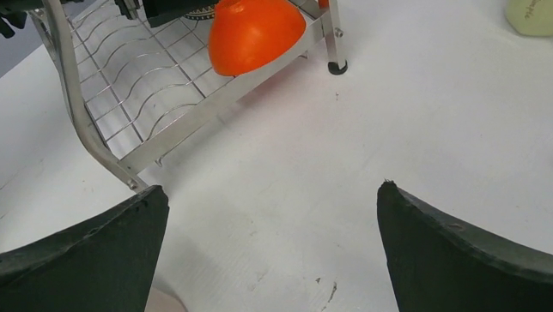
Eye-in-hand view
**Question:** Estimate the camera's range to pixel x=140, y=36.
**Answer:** It's about 49.7 cm away.

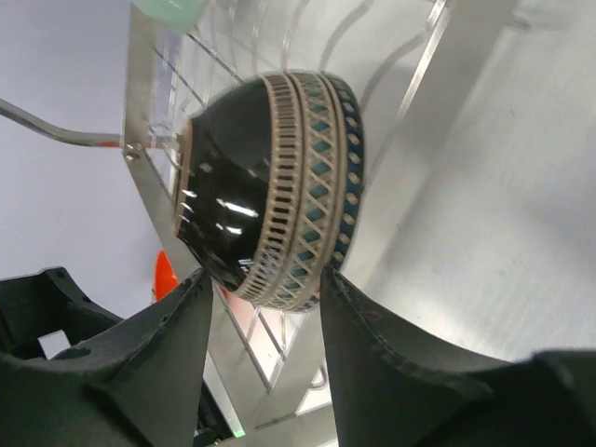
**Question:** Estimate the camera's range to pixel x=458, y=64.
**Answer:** It's about 13.6 cm away.

